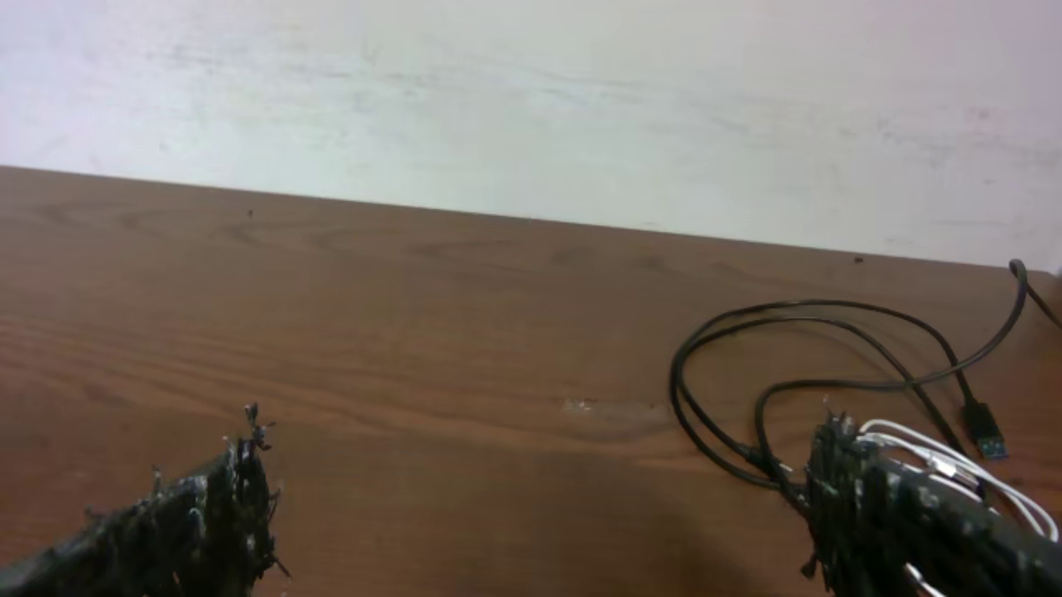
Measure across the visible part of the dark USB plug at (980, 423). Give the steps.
Actual span ≈ 4.4 cm
Edge pixels: (969, 402), (998, 459)
Apparent span = √((998 − 969)² + (459 − 402)²) = 64 px
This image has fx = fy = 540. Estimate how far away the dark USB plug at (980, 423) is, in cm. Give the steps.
Distance from the camera = focal length × actual span ÷ apparent span = 540 × 4.4 ÷ 64 = 37.1 cm
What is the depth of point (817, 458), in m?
0.09
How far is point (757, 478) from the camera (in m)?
0.31
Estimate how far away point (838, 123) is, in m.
0.53
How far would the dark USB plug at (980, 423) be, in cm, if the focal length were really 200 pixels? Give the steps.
Distance from the camera = focal length × actual span ÷ apparent span = 200 × 4.4 ÷ 64 = 13.8 cm
